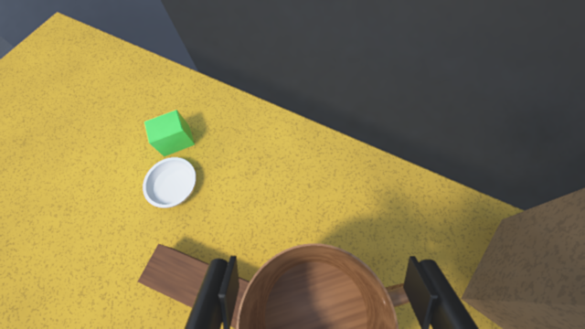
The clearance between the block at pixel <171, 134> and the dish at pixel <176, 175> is 0.011 m.
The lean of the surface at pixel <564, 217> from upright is 0°.
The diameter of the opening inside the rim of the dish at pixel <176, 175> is 0.049 m.
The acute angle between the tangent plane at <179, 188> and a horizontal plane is 0°.
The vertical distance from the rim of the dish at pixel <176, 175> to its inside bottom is 0.009 m.
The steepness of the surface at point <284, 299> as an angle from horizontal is 0°.
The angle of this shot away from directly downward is 24°.
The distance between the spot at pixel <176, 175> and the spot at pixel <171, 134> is 0.044 m.
